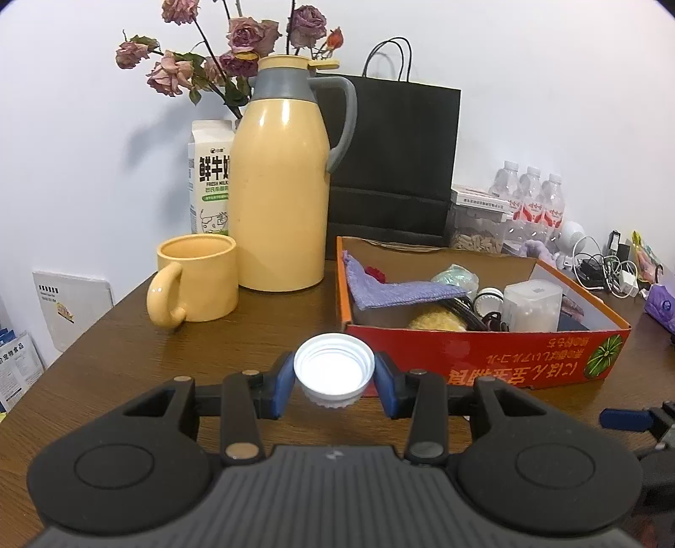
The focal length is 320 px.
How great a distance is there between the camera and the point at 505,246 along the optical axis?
1.804ft

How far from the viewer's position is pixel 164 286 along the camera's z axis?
0.27 m

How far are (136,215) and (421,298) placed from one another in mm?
707

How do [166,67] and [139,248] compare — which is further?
[139,248]

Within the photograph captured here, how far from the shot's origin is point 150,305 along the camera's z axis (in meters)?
0.26

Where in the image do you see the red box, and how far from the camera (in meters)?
(485, 358), 0.227 meters

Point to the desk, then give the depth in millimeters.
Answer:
(127, 346), 267 millimeters

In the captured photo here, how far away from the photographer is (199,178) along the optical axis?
0.44 m

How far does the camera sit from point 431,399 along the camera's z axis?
8.4 cm

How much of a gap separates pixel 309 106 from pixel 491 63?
45.8 cm

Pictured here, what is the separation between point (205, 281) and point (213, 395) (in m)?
0.24

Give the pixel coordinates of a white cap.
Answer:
[334, 369]

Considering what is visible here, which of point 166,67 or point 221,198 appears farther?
point 221,198

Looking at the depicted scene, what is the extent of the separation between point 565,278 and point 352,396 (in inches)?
15.74

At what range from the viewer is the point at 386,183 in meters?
0.51

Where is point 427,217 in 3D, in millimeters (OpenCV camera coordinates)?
(158, -110, 516)

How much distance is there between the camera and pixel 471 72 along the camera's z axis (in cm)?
50.1

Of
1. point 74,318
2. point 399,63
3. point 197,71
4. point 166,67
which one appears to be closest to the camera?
point 166,67

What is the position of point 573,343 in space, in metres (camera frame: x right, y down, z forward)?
(0.220, 0.057, 0.226)

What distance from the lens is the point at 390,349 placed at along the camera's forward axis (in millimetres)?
220
